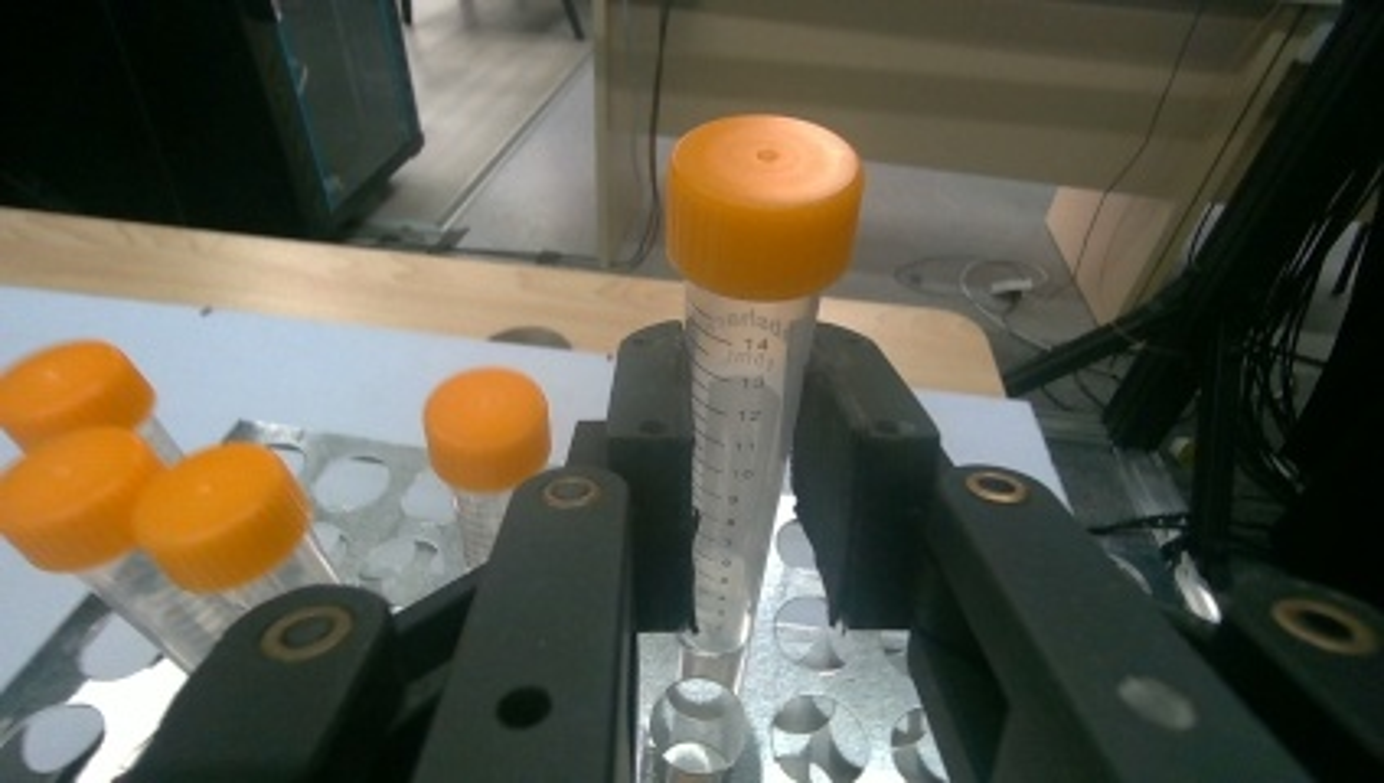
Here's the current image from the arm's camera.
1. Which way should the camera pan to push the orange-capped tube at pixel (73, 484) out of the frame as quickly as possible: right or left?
right
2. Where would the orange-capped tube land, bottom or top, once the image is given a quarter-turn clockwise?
top
